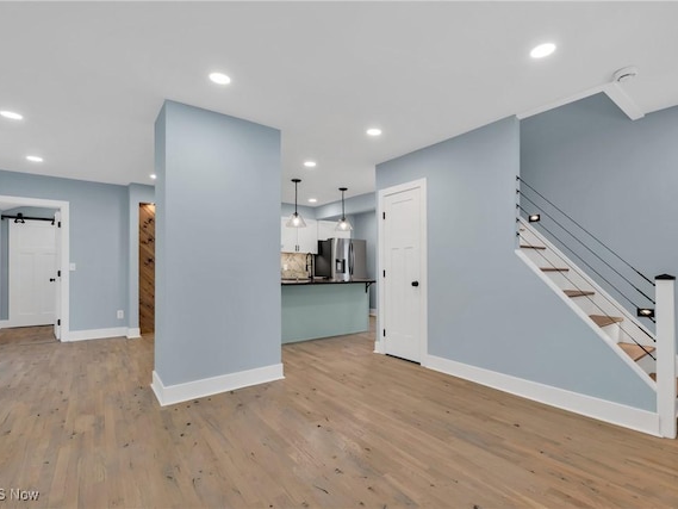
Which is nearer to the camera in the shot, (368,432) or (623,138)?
(368,432)

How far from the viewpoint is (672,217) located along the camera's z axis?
120 inches

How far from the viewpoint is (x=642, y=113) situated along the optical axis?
316 cm

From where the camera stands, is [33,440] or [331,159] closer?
[33,440]

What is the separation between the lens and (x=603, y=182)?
352cm

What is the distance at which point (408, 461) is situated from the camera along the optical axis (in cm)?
208

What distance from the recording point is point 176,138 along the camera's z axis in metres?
3.11

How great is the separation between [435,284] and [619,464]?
2.24 metres

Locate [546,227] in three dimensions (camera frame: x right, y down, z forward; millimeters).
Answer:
(2487, -328, 4029)

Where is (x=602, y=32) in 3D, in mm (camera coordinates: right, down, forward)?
(1616, -1358, 2047)

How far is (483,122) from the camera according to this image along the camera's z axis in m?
3.42

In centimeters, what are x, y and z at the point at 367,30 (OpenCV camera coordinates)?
(18, -136, 210)

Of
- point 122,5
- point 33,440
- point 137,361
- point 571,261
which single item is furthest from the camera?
point 137,361

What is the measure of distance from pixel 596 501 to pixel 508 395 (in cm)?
149

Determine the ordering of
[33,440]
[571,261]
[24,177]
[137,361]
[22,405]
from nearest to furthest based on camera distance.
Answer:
[33,440] → [22,405] → [571,261] → [137,361] → [24,177]

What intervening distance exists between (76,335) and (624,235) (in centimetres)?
761

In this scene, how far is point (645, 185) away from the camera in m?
3.22

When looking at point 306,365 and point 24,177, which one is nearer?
point 306,365

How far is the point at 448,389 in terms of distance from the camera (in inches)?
130

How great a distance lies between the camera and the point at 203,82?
2769 millimetres

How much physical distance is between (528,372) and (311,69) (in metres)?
3.15

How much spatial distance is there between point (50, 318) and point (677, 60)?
10.0 meters

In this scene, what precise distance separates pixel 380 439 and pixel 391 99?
269 centimetres
